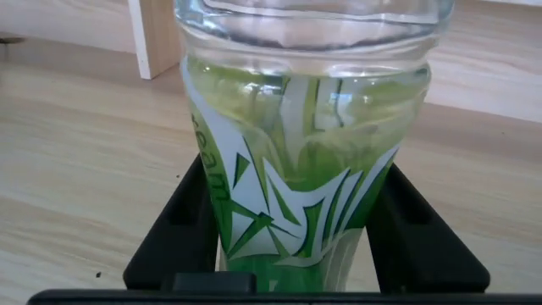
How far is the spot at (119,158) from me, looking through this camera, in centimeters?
around 27.2 centimeters
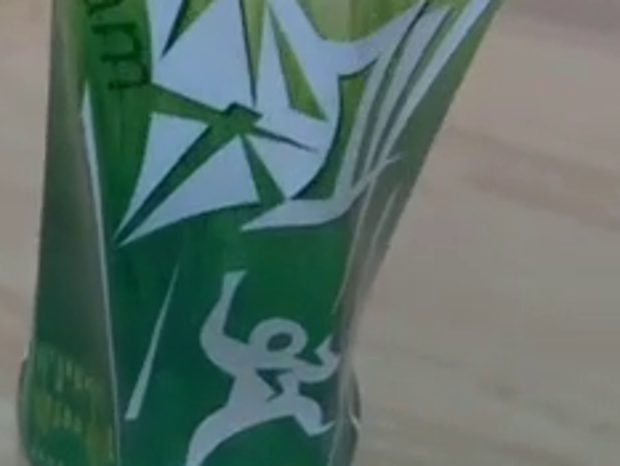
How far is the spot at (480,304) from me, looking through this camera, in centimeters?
around 25.9 centimeters
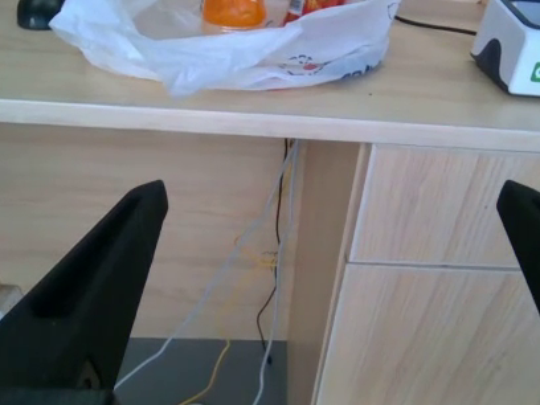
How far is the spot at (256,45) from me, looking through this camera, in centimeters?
around 31.4 centimeters
